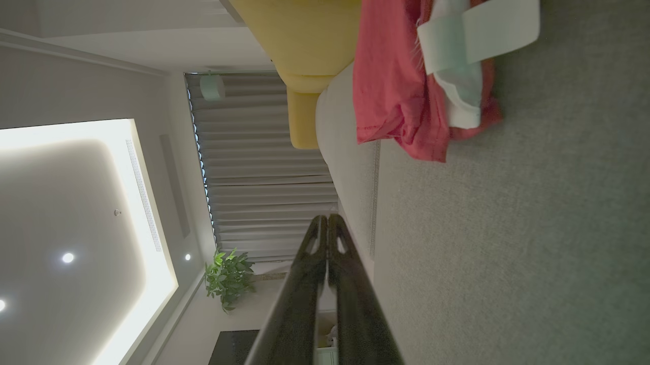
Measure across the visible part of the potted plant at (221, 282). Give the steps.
True size: about 73.8 cm
Endpoints: (207, 295), (247, 261)
Size in pixels = sqrt((247 - 207)^2 + (295 - 261)^2) = 52 px
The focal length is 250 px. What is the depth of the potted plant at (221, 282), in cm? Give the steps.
Distance = focal length * true size / size in pixels = 250 * 73.8 / 52 = 354.8 cm
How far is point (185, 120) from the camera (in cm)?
342.2
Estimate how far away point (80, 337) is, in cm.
200.2
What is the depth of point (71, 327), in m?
1.94
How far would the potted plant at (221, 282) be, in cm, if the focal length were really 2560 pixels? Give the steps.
Distance = focal length * true size / size in pixels = 2560 * 73.8 / 52 = 3633.2 cm
